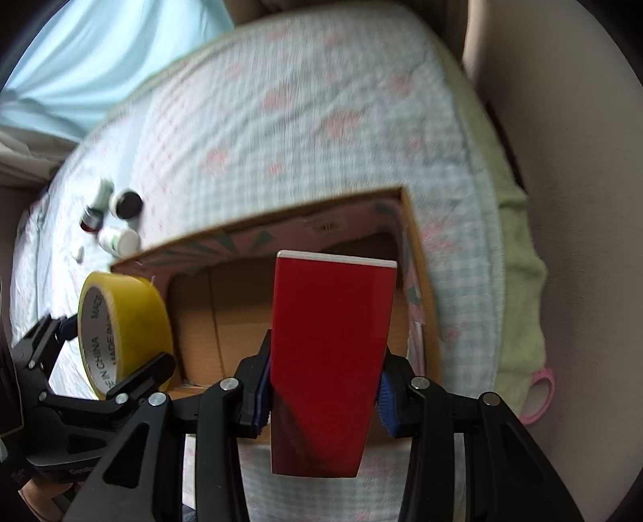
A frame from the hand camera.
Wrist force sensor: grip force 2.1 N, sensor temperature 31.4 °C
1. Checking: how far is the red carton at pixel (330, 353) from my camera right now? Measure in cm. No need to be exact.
~9 cm
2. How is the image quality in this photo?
The picture is fairly clear, with soft indoor light and darkened corners.
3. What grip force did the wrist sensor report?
2.1 N
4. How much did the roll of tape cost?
Can't tell from the photo.
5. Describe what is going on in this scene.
A black two-fingered gripper holds a red box over an open cardboard box on a checked, floral cloth. A roll of yellow tape and a few small bottles are to the left, and something with a pink loop handle is on the right.
